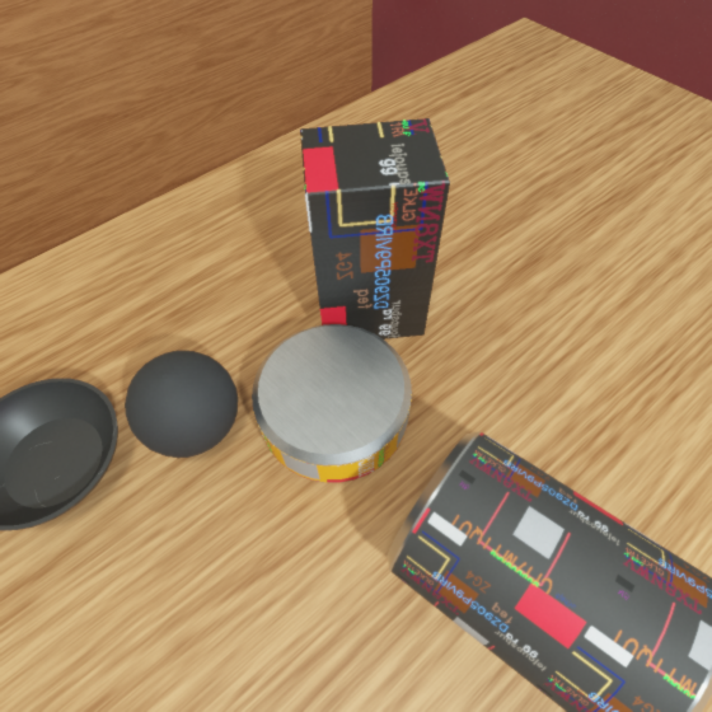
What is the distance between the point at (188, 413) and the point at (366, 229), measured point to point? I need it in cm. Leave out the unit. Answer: 12.3
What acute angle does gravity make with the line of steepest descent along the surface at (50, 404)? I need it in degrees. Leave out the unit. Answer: 42
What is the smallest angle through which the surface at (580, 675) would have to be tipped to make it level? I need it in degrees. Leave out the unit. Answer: 51
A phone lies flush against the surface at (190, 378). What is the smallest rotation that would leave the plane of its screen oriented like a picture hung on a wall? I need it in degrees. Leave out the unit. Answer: 67
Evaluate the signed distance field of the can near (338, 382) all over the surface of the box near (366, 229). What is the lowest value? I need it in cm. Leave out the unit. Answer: 0.6
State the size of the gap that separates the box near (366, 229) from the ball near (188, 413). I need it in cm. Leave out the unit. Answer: 6.2
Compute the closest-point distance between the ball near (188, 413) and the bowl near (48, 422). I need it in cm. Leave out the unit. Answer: 0.8
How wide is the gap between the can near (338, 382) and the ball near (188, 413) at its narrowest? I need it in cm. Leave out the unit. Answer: 0.8
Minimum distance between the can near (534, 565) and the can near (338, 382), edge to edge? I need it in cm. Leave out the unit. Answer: 3.0
